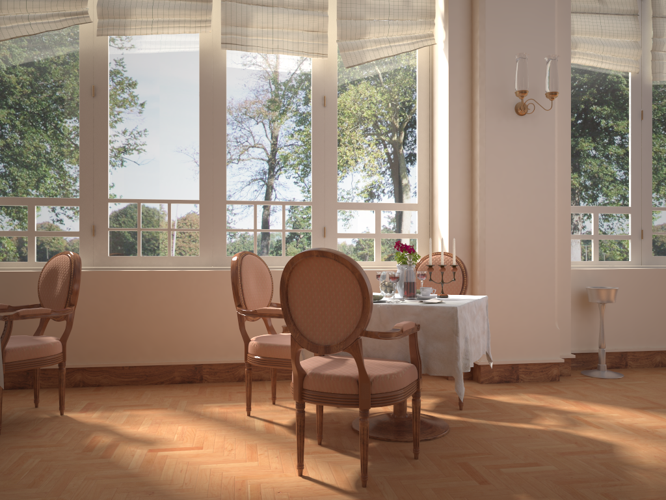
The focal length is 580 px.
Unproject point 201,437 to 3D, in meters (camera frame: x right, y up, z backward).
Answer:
(-0.65, -0.90, -2.87)

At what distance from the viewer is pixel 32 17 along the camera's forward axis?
3.86 meters

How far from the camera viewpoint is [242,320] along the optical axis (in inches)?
129

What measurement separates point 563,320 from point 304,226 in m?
2.07

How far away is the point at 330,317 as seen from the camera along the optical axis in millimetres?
2238

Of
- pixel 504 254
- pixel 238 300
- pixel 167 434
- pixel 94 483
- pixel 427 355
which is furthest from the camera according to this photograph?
pixel 504 254

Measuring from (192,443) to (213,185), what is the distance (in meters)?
2.06

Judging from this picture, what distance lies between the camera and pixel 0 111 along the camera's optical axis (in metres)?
4.03

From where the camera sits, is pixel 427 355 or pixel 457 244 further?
pixel 457 244

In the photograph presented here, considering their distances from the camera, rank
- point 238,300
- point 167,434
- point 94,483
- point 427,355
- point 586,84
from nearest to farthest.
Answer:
point 94,483, point 427,355, point 167,434, point 238,300, point 586,84

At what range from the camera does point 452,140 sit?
4.19 m

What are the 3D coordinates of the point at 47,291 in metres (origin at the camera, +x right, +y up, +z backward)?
(-1.69, -0.21, -3.41)

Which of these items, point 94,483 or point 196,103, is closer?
point 94,483

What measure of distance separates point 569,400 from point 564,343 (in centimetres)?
80

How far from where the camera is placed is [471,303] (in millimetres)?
2828

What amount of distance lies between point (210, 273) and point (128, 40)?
1.78 meters

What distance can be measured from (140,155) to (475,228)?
8.13ft

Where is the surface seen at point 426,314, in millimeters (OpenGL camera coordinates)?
(418, -258, -2583)

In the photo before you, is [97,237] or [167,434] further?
[97,237]

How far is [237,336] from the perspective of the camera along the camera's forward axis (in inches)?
163

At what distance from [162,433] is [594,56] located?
4.27 meters

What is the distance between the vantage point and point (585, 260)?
475 cm

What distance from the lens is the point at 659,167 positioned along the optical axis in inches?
191
